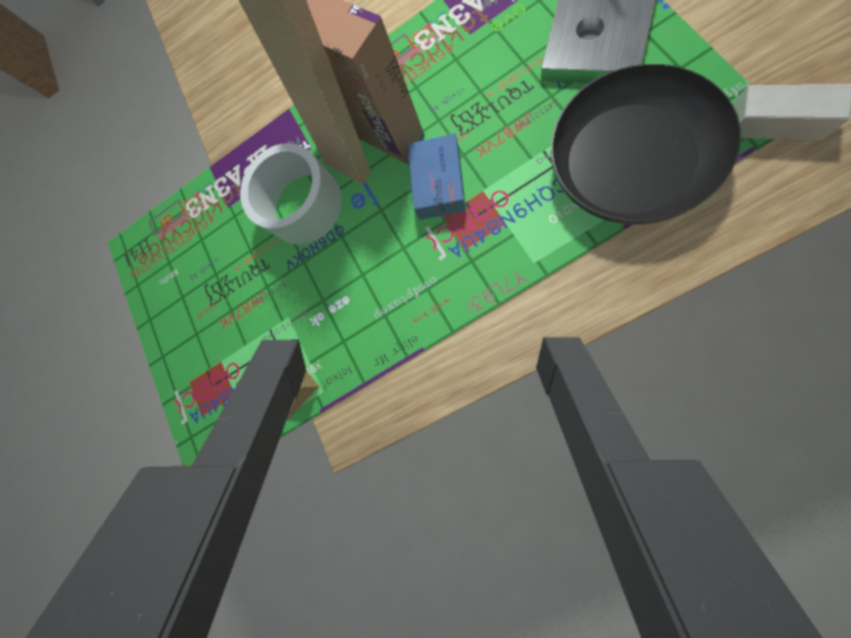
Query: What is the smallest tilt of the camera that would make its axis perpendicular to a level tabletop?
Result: 16 degrees.
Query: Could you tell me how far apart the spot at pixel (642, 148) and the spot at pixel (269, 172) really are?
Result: 15.0 inches.
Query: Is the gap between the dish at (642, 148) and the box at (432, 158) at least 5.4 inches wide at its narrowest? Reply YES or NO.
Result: NO.
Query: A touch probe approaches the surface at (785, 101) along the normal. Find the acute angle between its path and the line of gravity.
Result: 0 degrees.
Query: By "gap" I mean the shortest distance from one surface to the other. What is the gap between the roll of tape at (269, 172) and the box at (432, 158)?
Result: 3.5 inches.
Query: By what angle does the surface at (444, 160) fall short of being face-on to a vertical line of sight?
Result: 0 degrees.
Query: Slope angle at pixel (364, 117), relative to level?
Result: 90 degrees.
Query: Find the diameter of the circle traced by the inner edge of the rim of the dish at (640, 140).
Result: 5.7 inches.
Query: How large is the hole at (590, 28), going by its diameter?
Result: 1.0 inches.
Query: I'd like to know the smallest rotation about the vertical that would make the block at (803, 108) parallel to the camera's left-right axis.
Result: 12 degrees.
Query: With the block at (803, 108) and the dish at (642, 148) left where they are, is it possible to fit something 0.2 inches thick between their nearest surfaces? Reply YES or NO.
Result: YES.
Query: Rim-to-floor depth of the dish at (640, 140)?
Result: 1.1 inches.
